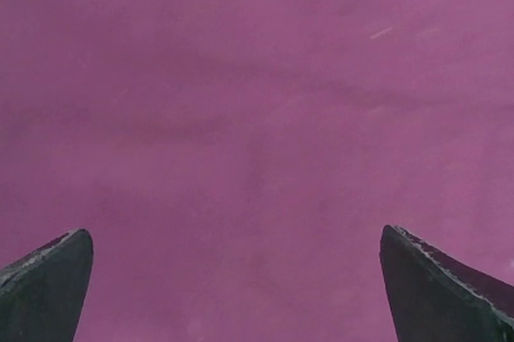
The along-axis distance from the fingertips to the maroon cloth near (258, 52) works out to 14.6 cm.
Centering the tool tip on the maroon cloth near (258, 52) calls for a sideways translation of 0.6 cm right.
